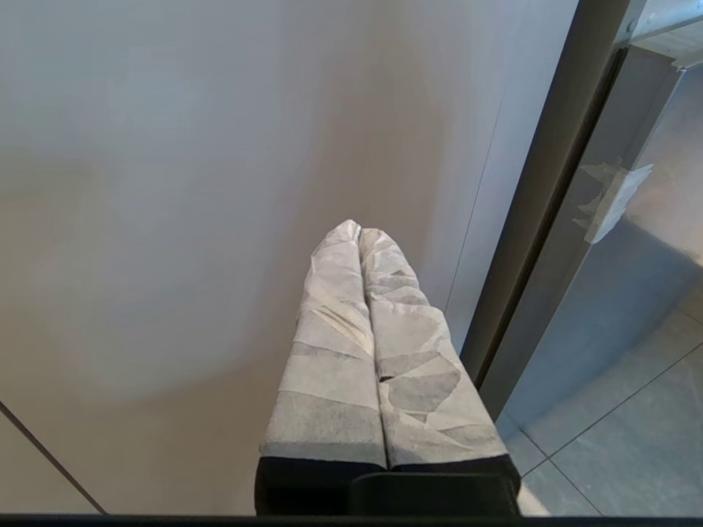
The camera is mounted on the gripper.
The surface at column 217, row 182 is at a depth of 0.32 meters.
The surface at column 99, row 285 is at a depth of 0.32 meters.
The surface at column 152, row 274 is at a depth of 0.34 meters.
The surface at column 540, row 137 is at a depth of 0.55 meters.
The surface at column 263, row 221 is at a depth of 0.37 meters.
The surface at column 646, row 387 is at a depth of 1.15 meters.
